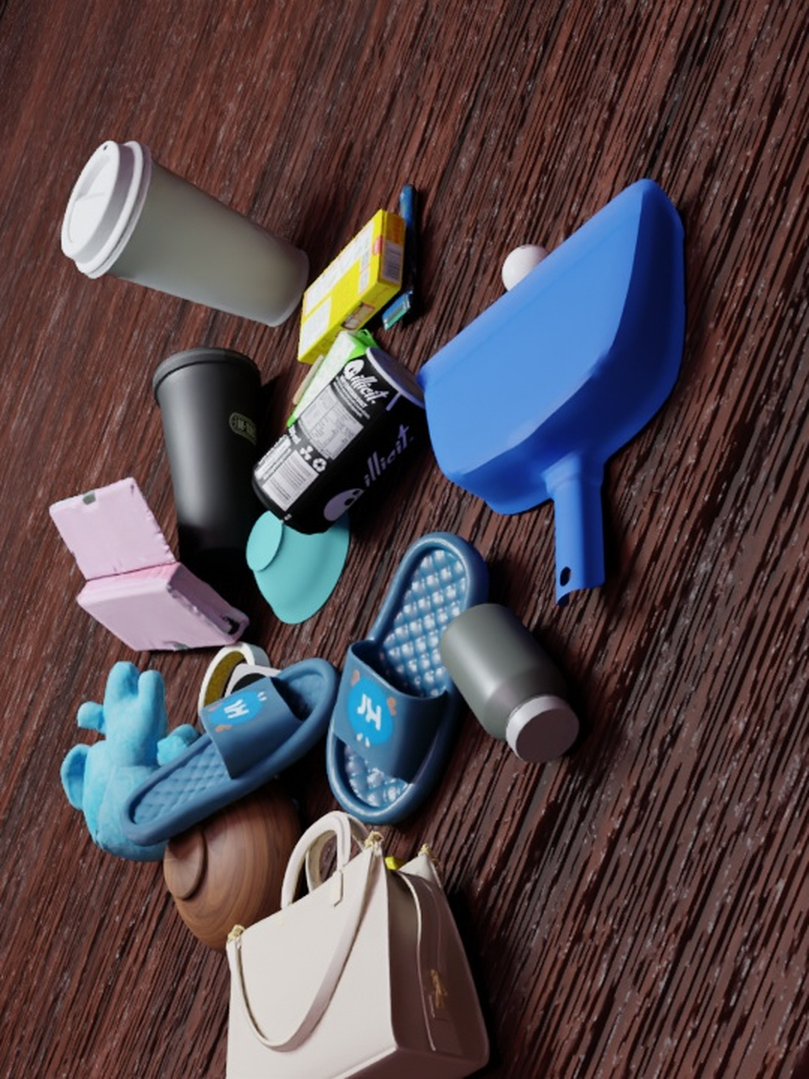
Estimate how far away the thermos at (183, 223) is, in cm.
132.5
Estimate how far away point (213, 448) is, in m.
1.246
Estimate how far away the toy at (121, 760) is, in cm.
122.6
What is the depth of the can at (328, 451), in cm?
110.2
